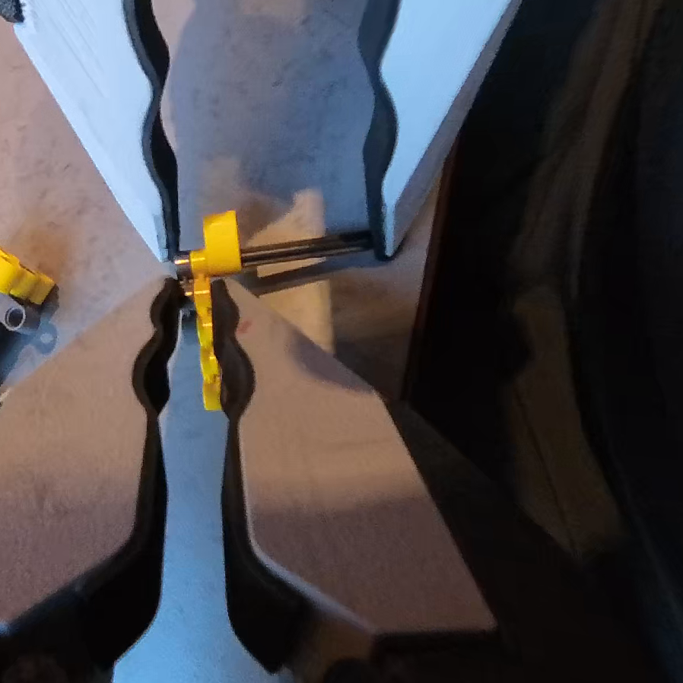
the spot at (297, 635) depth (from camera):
3 in
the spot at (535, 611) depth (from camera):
3 in
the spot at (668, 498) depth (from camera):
8 in
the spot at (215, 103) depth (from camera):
7 in
